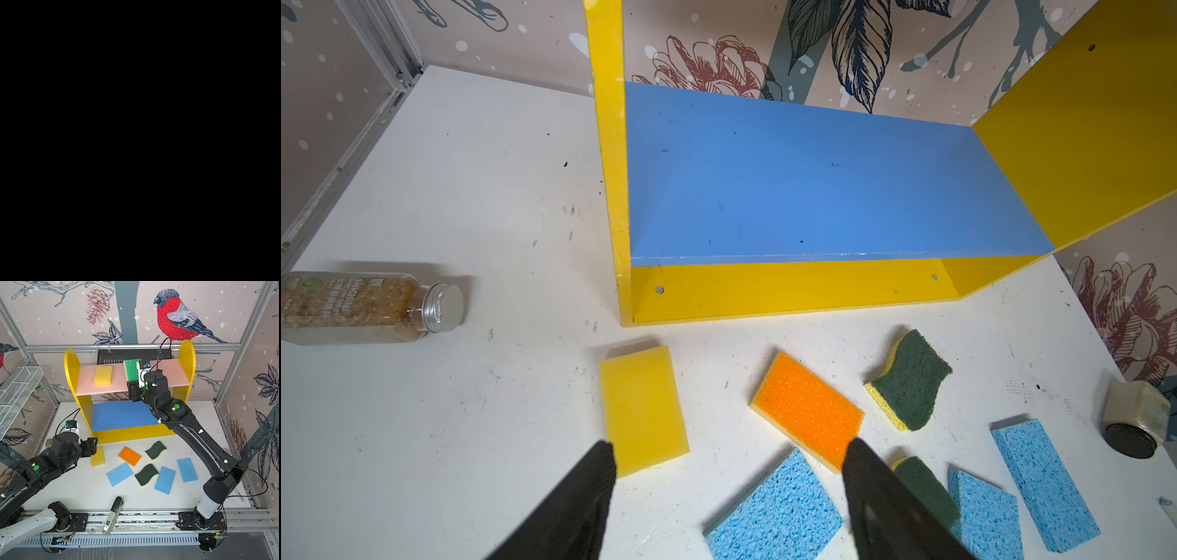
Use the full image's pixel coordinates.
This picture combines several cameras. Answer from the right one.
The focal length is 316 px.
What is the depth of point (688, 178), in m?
0.289
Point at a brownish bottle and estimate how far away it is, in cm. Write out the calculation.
Pixel: (363, 308)
Edge pixels: (372, 273), (372, 343)
Size in the image = 343 - 273 = 70 px
Real size ≈ 5.8 cm
Distance from the camera = focal length × real size / size in the image = 316 × 5.8 / 70 = 26.2 cm
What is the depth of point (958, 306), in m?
0.498
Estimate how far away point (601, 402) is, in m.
0.322
